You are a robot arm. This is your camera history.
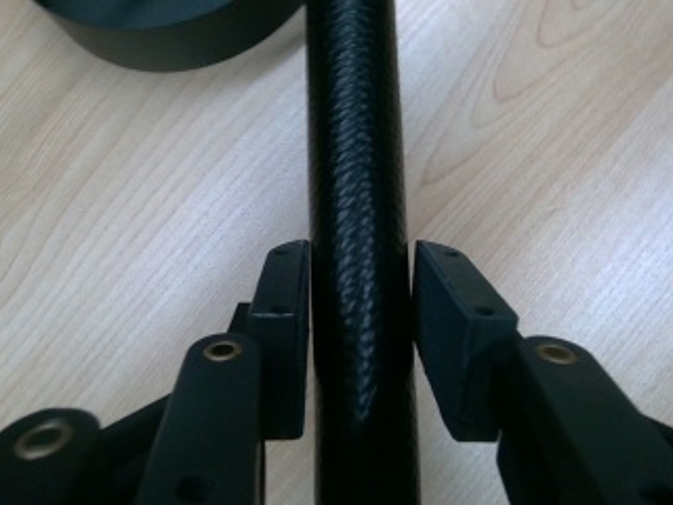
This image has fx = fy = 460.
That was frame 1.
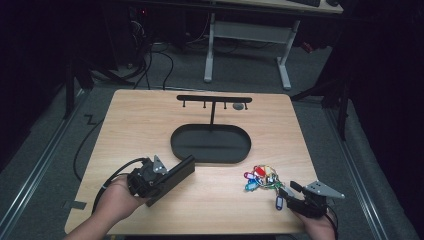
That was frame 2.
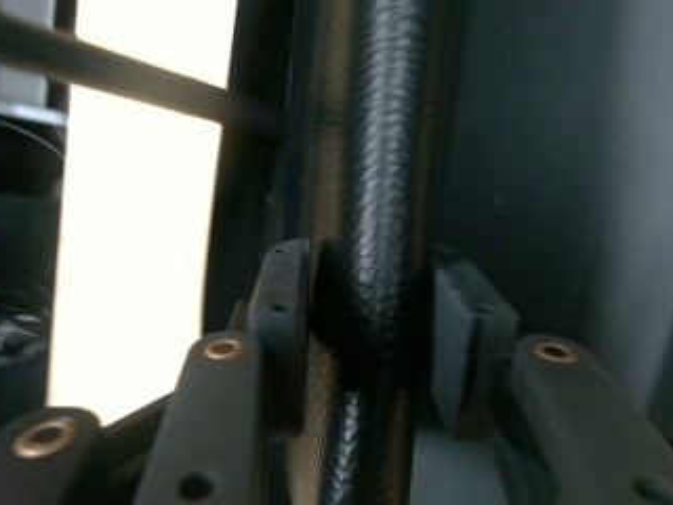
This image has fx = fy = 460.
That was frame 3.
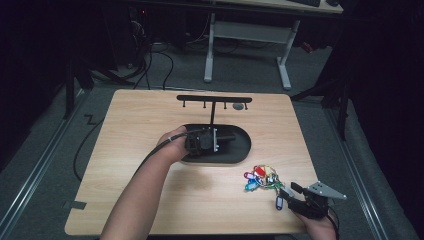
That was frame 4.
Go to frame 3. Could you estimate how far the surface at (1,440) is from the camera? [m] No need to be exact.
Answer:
0.05 metres
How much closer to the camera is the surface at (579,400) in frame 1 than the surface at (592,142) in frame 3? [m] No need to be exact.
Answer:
0.06 metres
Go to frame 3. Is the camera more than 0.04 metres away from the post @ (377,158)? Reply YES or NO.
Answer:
YES
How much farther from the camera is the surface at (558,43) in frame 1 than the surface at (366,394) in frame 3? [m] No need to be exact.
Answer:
0.10 metres
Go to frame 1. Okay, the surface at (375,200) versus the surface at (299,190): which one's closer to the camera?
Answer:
The surface at (375,200)
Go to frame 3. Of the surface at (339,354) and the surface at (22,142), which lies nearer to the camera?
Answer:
The surface at (339,354)
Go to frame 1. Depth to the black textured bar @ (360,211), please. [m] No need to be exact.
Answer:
0.10 metres
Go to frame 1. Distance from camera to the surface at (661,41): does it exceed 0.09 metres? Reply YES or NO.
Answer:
YES
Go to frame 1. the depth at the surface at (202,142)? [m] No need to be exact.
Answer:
0.20 metres
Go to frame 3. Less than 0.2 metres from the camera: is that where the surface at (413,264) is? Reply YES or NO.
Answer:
YES
